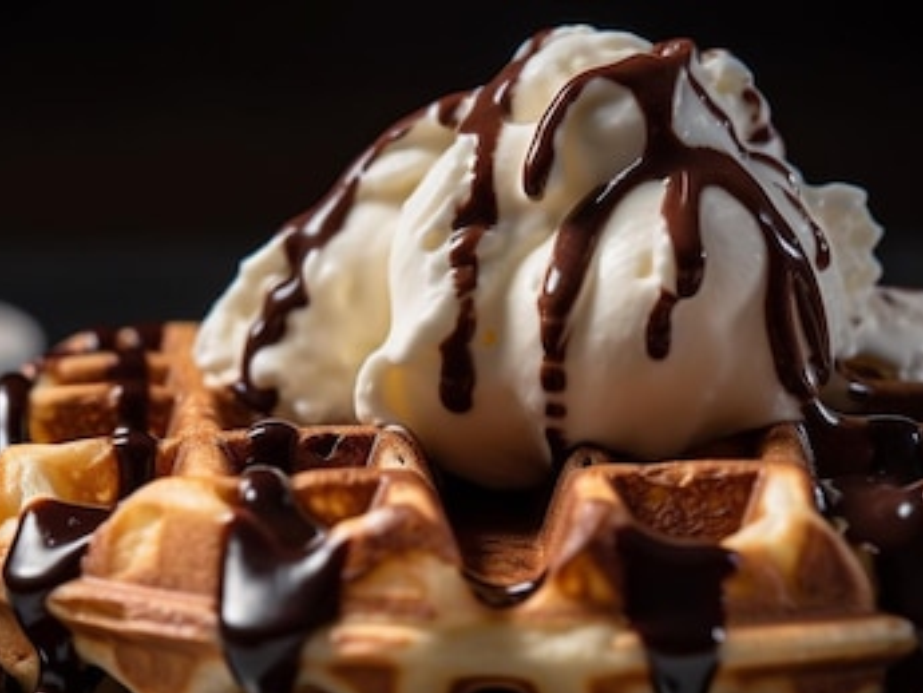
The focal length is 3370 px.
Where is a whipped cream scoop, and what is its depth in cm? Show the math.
Pixel: (571, 271)
Endpoints: (207, 314), (881, 234)
Size in the image = sqrt((881 - 207)**2 + (314 - 234)**2) = 679 px
True size ~ 9.3 cm
Depth = focal length * true size / size in the image = 3370 * 9.3 / 679 = 46.2 cm
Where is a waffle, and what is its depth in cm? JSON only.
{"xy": [565, 568], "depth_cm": 42.0}
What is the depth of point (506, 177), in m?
0.465
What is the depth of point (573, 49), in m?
0.477
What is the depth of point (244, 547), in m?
0.425
